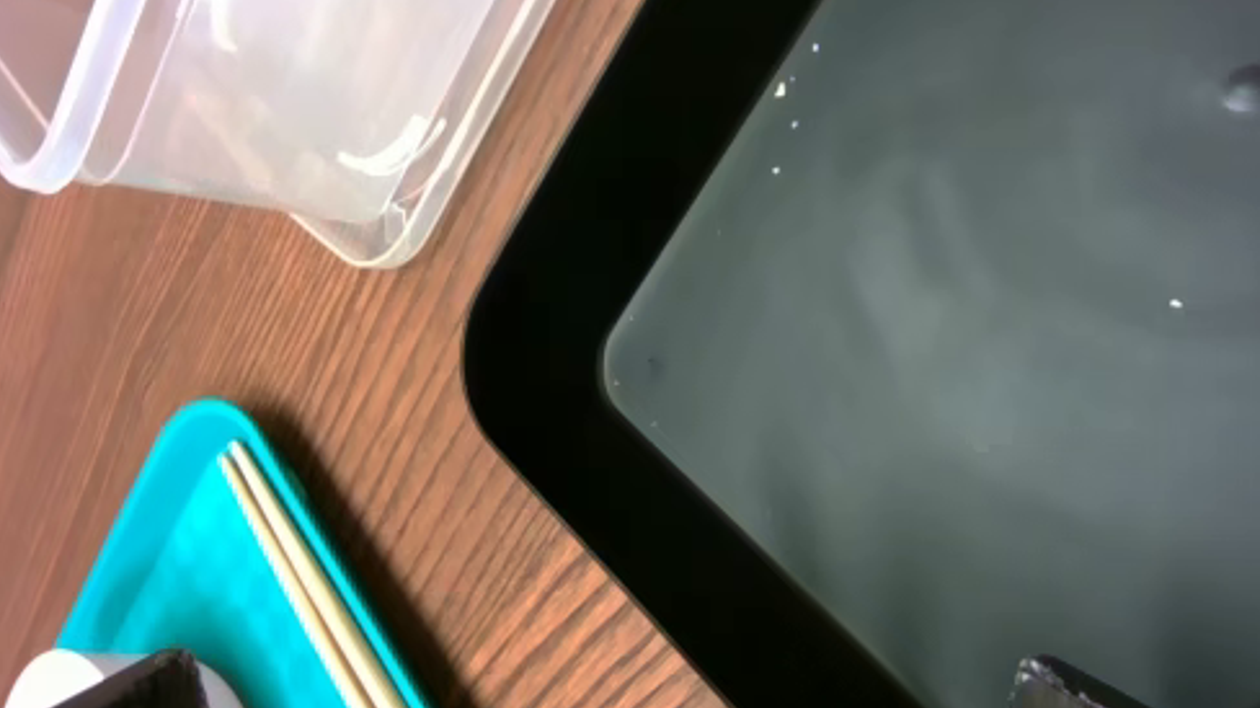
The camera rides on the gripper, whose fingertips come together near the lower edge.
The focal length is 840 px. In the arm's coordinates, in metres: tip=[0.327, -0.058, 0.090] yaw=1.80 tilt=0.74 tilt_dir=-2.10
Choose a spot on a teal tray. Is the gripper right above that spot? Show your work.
Teal tray: pixel (182, 590)
Where the gripper would land: (866, 578)
Gap right in the picture ≈ -0.271 m
Gap up in the picture ≈ -0.032 m
Picture right, in the arm's axes = (cos(yaw), sin(yaw)) = (cos(1.80), sin(1.80)) = (-0.227, 0.974)
Picture up, in the arm's axes = (-sin(yaw), cos(yaw)) = (-0.974, -0.227)
Move = gap right × picture right + gap up × picture up = -0.271 × (-0.227, 0.974) + (-0.032) × (-0.974, -0.227) = (0.093, -0.257) m
Goal = tip + move = (0.327, -0.058) + (0.093, -0.257) = (0.420, -0.315) m
Length of the move = √(0.093² + (-0.257)²) = 0.273 m
Lined up (within 0.02 m)? 0.273 ≥ 0.02, so no
